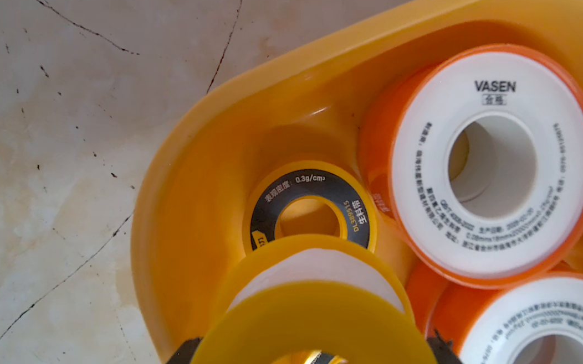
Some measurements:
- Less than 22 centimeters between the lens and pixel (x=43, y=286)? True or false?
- True
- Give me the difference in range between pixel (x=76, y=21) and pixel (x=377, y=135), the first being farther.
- That's about 2.2 centimeters.
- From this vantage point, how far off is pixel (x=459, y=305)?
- Its depth is about 13.4 centimeters.
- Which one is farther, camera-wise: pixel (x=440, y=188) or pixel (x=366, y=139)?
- Farther: pixel (x=366, y=139)
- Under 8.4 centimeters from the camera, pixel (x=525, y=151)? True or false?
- False
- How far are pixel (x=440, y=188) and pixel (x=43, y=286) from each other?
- It's about 16.8 centimeters.
